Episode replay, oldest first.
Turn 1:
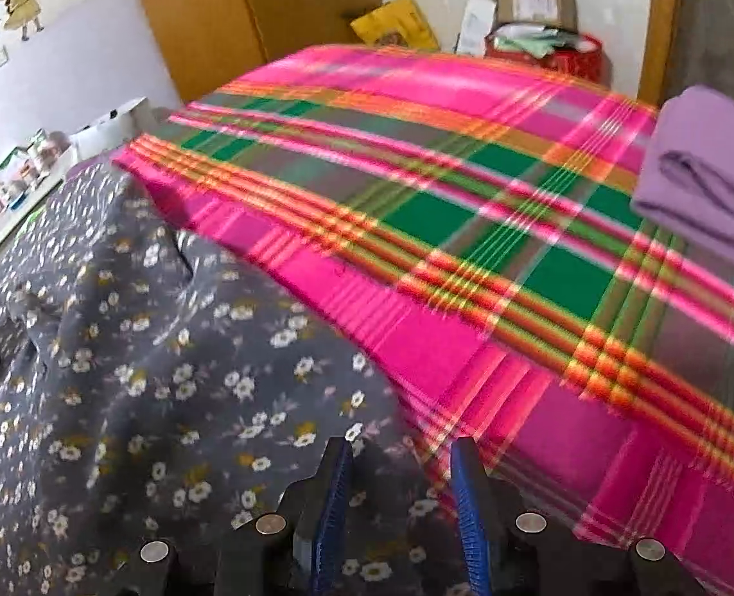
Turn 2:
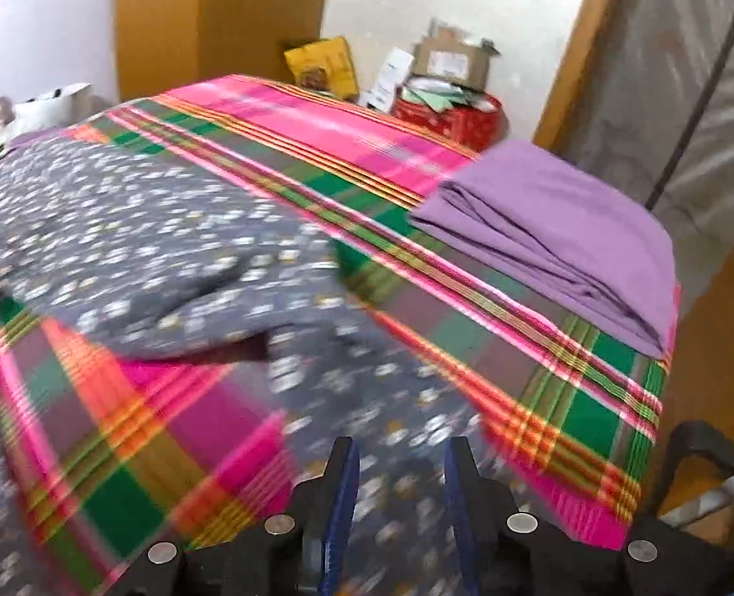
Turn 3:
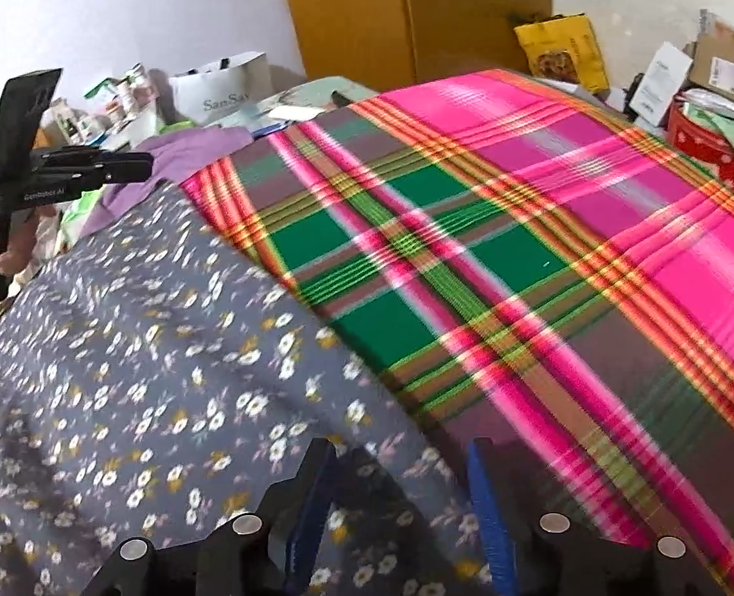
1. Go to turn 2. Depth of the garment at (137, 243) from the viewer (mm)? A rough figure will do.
259
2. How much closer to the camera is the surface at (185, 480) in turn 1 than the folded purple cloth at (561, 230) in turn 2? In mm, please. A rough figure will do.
141
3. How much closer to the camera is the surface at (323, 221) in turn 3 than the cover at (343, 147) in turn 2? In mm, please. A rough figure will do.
188
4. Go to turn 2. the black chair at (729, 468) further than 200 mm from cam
yes
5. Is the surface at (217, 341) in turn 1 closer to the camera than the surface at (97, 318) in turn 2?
yes
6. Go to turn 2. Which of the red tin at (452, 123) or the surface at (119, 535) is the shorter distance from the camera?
surface at (119, 535)
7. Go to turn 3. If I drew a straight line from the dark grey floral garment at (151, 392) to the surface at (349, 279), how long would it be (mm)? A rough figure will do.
110
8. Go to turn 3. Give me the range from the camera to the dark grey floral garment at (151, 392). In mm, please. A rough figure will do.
165
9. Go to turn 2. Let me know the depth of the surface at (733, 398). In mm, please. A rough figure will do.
533
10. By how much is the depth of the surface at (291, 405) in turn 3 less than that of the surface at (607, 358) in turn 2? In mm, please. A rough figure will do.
95
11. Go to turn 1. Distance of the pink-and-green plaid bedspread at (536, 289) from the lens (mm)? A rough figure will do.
169
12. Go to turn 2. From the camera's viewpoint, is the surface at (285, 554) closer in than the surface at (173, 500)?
yes
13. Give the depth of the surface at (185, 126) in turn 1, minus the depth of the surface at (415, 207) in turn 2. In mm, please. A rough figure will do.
78
